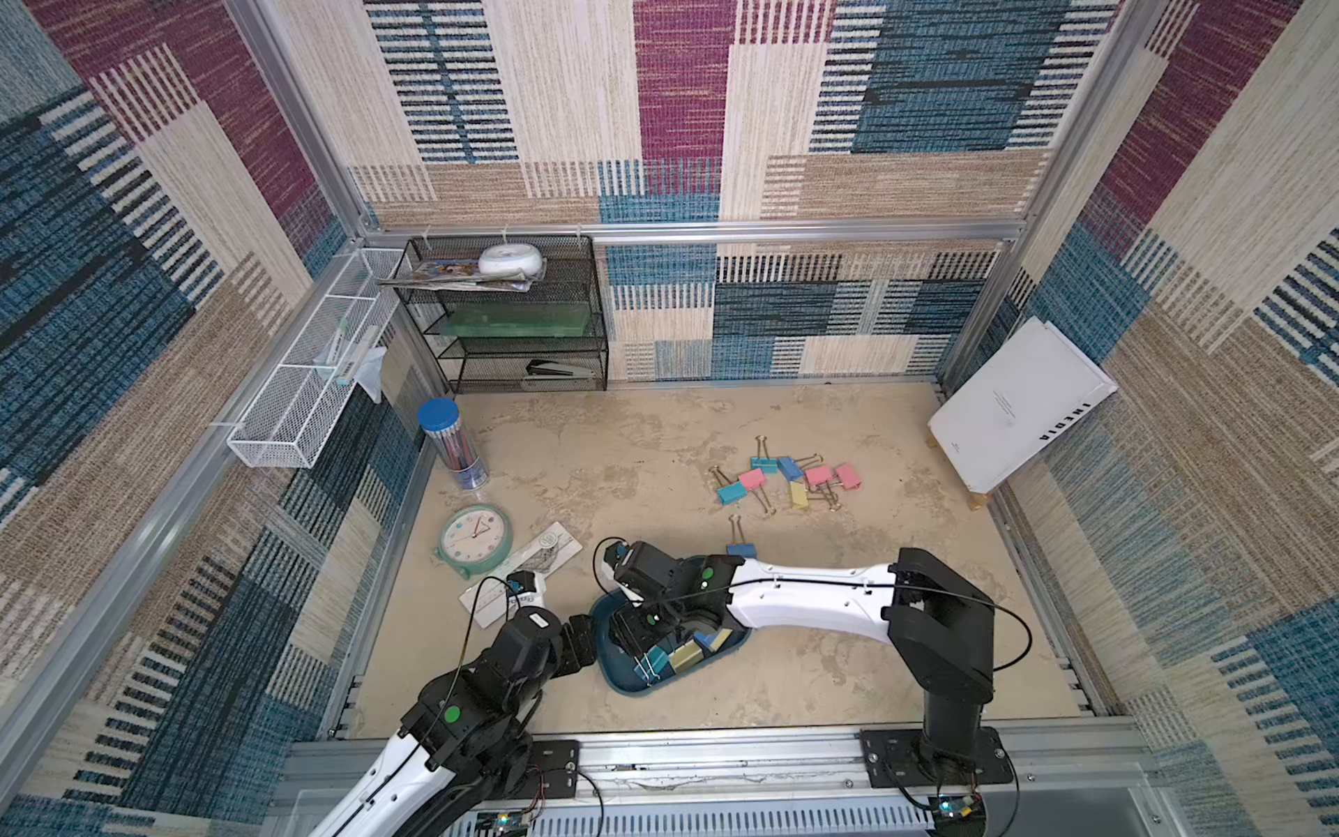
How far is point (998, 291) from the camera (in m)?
1.06
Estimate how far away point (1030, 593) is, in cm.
93.0
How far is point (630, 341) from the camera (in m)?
1.18
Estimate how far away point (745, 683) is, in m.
0.83
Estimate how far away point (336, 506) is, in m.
0.88
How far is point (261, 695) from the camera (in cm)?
72.0
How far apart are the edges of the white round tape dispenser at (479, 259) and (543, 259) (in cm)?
10.9
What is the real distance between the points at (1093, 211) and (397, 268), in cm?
112.6
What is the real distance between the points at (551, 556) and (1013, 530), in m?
0.89
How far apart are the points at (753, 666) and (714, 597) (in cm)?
31.9
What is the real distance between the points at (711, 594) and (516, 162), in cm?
74.3
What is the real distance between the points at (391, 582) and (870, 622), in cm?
83.1
